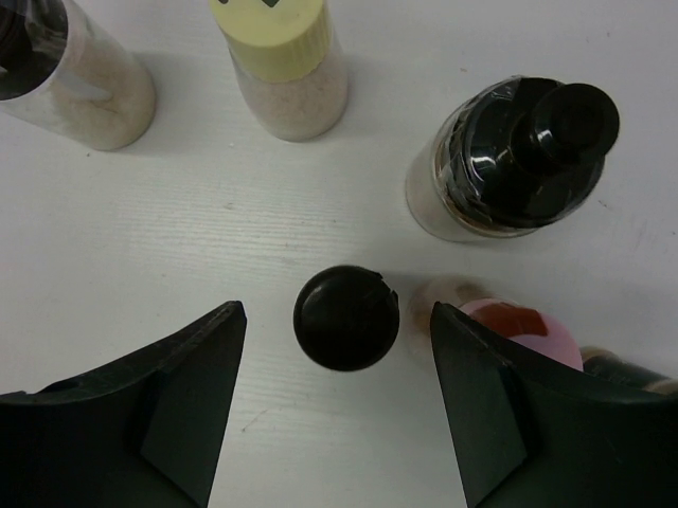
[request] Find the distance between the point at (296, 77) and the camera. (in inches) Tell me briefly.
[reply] Somewhere near 7.3 inches.
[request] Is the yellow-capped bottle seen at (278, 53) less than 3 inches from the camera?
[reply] No
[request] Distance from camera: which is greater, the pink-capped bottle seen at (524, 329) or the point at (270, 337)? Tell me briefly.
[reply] The farther one is the point at (270, 337).
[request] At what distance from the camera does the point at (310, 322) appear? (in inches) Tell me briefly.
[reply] The depth is 6.2 inches.
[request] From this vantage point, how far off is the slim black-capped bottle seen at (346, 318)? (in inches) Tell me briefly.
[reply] I'd estimate 6.1 inches.
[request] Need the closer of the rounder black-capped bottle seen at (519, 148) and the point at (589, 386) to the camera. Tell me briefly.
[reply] Going with the point at (589, 386).
